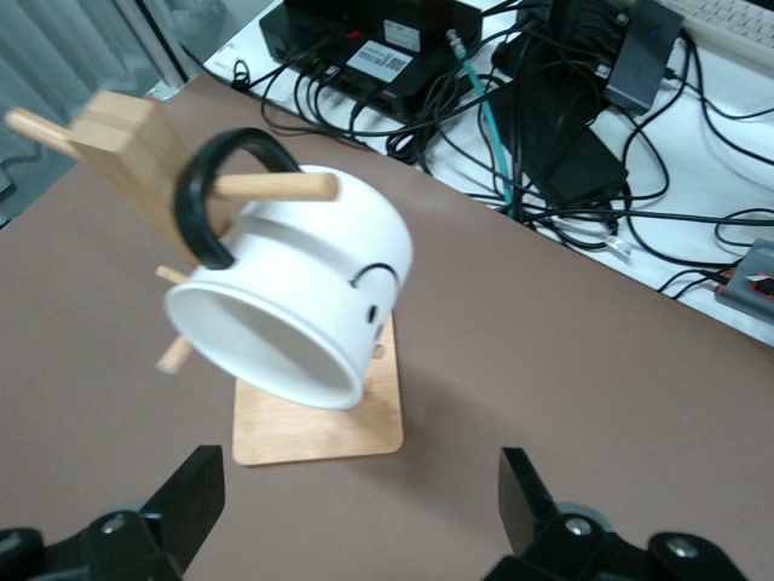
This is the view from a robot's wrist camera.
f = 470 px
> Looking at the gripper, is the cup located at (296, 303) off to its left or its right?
left
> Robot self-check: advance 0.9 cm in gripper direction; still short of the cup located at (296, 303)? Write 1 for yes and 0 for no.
1
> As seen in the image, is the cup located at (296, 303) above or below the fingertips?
above
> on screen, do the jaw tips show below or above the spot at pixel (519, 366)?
below
